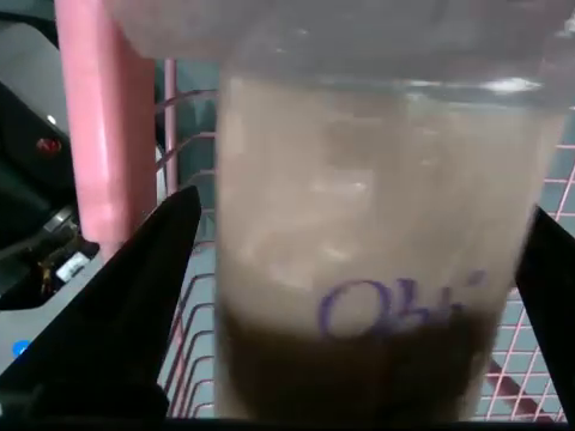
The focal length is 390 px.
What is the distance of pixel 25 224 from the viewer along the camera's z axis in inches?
27.01

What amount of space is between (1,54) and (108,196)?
58.9cm

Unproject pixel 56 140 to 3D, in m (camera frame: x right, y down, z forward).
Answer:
(-0.337, -0.110, 0.602)

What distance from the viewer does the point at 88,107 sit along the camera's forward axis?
106mm

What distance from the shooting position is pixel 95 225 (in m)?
0.116

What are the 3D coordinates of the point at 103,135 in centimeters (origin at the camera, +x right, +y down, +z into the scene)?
(-4.9, -2.1, 10.9)

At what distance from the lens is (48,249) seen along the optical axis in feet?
2.371

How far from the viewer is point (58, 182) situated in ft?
2.078

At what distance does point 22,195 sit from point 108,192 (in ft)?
2.177

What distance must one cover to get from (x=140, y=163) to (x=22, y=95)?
1.902 feet

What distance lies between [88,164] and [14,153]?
24.51 inches

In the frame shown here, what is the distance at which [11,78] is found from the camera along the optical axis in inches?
22.28

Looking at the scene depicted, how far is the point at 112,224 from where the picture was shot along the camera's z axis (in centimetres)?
11.6

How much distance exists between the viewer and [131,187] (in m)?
0.117

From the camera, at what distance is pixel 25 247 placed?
2.300 ft

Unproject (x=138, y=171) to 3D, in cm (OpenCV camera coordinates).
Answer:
(-4.4, -1.3, 12.0)

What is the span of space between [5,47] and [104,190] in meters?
0.585

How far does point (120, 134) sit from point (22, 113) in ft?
1.952
